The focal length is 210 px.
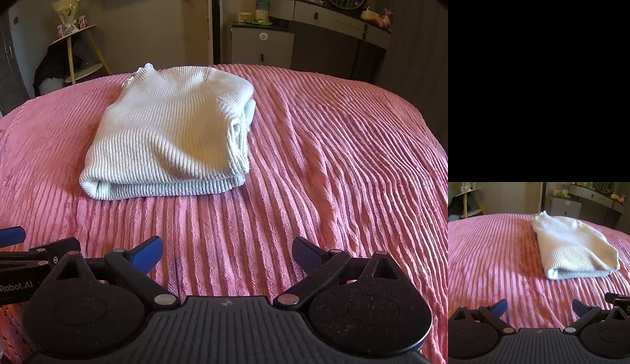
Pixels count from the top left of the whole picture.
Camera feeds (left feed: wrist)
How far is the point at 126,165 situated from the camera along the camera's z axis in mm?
186

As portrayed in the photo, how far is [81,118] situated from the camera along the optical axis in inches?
12.77

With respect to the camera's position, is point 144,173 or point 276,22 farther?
point 276,22

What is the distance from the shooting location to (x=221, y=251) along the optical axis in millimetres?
180

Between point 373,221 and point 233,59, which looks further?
point 233,59

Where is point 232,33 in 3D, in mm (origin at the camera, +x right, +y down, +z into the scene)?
(32, -961, 1006)

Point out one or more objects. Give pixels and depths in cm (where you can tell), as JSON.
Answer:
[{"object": "bedspread", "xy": [336, 157], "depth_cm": 25.0}, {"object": "long dresser", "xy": [338, 22]}]

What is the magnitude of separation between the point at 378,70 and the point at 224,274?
177.4 centimetres

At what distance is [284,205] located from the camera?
0.203m

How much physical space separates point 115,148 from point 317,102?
1.139 feet

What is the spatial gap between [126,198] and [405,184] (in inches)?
14.83

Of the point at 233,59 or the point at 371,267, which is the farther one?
the point at 233,59

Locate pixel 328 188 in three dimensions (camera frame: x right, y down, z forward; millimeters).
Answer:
(112, -4, 215)

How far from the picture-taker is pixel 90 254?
0.173m

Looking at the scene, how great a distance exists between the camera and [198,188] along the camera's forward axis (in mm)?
205

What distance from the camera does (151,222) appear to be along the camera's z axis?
197 millimetres

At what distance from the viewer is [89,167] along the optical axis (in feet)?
0.599

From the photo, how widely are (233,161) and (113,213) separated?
0.467 feet
